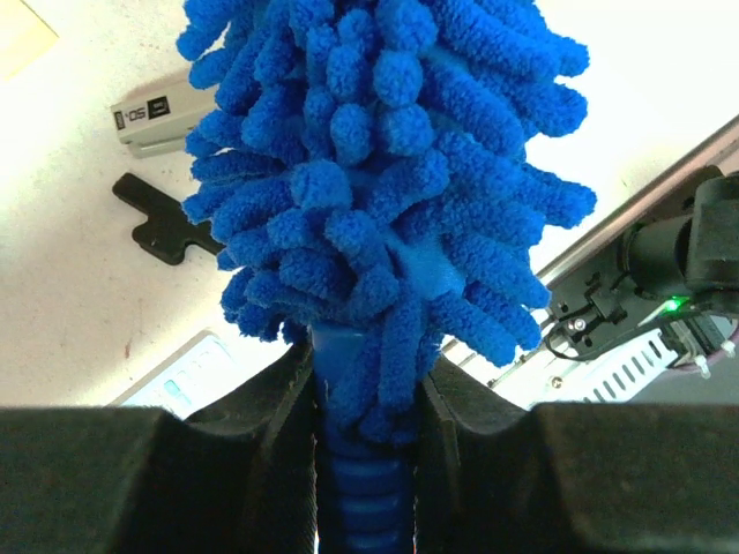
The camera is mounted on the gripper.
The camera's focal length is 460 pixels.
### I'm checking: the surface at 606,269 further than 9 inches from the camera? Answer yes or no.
Yes

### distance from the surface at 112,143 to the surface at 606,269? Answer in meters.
0.402 meters

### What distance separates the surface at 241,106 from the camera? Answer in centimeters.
9.6 centimeters

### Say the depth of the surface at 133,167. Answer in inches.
13.4 inches

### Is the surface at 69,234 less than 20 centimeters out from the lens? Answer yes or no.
No

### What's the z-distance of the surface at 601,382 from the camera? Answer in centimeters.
37.7 centimeters

